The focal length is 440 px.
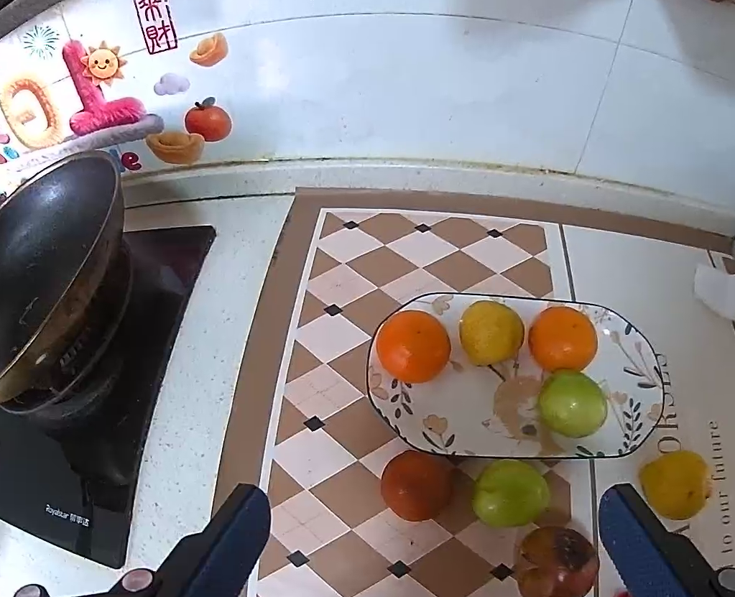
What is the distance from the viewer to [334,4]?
1.186ft

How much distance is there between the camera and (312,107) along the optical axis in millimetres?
470

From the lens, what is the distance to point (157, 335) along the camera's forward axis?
44.7cm

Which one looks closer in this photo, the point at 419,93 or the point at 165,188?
the point at 419,93

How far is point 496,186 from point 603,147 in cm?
14.2

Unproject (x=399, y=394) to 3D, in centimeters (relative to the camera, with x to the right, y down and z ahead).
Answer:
(2.7, 8.4, 37.8)

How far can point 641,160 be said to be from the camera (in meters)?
0.447

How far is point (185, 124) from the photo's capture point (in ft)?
1.619

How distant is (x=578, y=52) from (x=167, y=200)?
1.803 ft

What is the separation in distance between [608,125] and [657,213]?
0.160 m

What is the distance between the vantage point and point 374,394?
0.365 meters

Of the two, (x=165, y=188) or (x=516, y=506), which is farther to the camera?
(x=165, y=188)

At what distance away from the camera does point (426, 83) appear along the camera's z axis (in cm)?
42.9

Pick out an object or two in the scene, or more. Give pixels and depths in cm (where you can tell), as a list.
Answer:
- oval floral plate (634, 421): 33.7 cm
- yellow fruit (490, 330): 35.6 cm
- green apple (572, 403): 31.3 cm
- bruised red fruit (555, 565): 24.2 cm
- dark red fruit (417, 486): 29.6 cm
- black wok (25, 276)

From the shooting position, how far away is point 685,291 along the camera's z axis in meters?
0.434

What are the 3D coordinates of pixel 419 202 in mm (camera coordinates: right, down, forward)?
(61, -119, 533)

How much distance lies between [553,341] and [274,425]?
0.259 m

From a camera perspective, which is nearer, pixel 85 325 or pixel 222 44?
pixel 85 325
